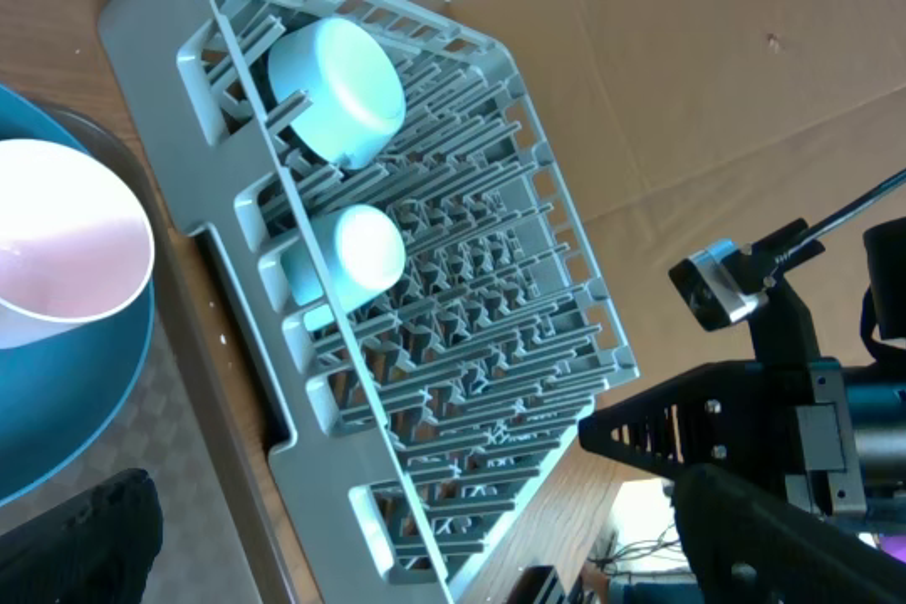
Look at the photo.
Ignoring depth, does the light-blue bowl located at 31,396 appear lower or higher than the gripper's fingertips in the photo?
higher
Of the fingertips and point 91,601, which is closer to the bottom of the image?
point 91,601
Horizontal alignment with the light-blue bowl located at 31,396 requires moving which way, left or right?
left
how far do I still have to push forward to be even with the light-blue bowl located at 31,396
approx. 5.4 inches
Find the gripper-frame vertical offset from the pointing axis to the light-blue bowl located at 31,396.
down: 3.1 inches
